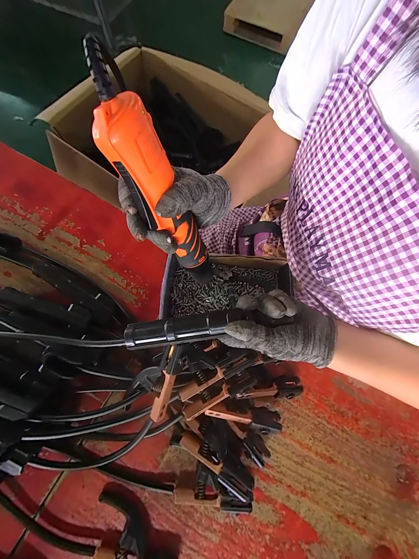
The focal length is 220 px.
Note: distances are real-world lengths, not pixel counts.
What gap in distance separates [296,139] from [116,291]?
371 millimetres

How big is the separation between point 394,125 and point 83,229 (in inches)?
17.90

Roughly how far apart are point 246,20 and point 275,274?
2.471m

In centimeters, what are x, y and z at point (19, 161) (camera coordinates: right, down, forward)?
(-38.7, -24.0, 45.2)

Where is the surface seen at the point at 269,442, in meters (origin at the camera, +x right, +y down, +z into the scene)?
(0.090, 0.247, 0.336)

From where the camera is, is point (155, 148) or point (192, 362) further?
point (192, 362)

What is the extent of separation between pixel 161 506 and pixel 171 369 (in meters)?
0.210

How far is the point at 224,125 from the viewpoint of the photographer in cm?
88.8

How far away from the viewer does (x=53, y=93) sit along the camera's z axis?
1.395 metres

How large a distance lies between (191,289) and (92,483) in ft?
1.021

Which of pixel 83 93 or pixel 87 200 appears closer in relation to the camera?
pixel 87 200

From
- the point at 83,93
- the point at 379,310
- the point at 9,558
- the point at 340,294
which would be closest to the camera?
the point at 379,310

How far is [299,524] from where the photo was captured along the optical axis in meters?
0.310

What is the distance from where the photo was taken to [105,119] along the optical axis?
6.03 inches

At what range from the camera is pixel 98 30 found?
1.447 metres

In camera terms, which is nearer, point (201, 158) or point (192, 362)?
point (192, 362)

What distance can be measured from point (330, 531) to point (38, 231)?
66.3 cm

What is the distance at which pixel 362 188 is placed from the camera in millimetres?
209

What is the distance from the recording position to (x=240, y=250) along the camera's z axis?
1.647ft

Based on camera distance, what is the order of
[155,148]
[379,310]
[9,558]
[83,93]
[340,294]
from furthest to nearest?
[83,93] → [9,558] → [340,294] → [379,310] → [155,148]

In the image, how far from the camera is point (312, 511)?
31.3 cm

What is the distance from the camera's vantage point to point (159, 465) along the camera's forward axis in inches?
12.75

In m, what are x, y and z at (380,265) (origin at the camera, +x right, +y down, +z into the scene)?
(0.154, -0.012, 0.201)
